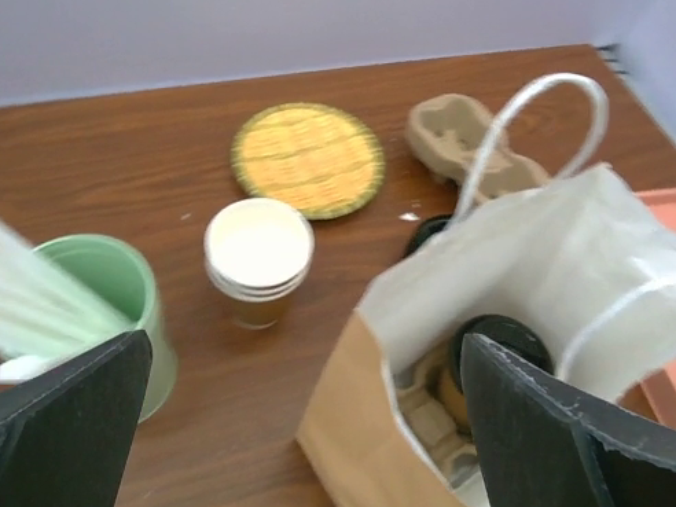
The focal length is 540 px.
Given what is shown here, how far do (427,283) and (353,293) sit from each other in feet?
0.783

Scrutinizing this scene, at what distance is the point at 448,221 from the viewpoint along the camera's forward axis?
58.8 cm

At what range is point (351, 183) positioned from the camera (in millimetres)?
636

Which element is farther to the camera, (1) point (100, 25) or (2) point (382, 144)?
(2) point (382, 144)

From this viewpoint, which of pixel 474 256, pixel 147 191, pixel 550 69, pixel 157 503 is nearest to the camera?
pixel 474 256

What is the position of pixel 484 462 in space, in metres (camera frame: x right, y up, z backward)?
(0.035, -0.050, -0.128)

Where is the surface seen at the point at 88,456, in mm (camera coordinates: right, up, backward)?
(-52, -42, -110)

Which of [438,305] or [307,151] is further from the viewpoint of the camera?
[307,151]

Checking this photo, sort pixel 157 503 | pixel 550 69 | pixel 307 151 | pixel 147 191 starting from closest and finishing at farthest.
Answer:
pixel 157 503
pixel 147 191
pixel 307 151
pixel 550 69

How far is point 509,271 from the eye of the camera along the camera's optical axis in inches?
16.85

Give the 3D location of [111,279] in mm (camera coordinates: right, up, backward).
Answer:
(-182, -21, -427)

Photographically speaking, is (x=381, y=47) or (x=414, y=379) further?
(x=381, y=47)

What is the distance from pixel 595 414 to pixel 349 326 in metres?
0.187

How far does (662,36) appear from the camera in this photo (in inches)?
33.77

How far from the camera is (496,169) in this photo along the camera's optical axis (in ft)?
2.036

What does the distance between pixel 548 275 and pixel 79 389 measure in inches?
15.21

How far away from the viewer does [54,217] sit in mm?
567

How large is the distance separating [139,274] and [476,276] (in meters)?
0.249

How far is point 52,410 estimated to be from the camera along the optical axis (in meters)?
0.095

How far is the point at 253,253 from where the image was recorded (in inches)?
17.70

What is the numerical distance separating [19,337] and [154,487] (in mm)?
183

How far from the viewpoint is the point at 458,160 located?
0.615 metres
